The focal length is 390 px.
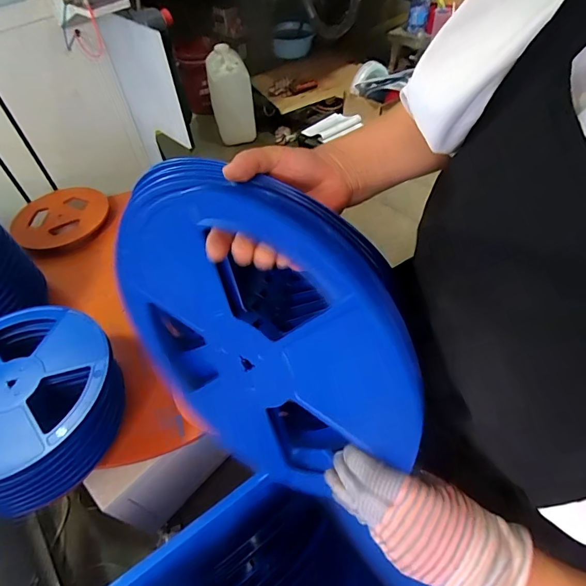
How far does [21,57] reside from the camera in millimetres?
1071

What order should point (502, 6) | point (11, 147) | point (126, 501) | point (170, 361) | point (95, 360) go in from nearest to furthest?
1. point (502, 6)
2. point (170, 361)
3. point (95, 360)
4. point (126, 501)
5. point (11, 147)

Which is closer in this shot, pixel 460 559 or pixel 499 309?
pixel 499 309

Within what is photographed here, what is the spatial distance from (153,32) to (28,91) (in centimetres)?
43.9

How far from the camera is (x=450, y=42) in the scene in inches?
9.82

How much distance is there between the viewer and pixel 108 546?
1047 mm

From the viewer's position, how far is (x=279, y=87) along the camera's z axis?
237.7cm

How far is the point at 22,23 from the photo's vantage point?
1066 mm

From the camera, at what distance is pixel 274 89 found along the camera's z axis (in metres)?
2.405

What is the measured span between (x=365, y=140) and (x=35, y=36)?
1.204m

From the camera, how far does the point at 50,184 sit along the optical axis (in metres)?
1.236

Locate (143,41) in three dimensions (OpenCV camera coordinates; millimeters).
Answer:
(-407, -685, 1061)

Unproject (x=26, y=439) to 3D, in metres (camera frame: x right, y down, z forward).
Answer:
(-0.414, 0.227, 0.604)

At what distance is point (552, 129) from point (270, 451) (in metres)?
0.366

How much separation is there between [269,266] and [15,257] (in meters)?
0.881

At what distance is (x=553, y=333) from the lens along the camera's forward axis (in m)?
0.197

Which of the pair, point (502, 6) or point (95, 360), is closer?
point (502, 6)

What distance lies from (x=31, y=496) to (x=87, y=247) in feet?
2.247

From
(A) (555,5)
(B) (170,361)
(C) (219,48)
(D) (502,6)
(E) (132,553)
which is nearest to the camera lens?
(A) (555,5)

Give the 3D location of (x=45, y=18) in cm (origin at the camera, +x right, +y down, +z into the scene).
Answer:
(-68.6, -76.0, 108.0)

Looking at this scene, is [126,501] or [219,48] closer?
[126,501]

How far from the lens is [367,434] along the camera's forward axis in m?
0.318

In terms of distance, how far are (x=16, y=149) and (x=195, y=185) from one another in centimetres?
117.5
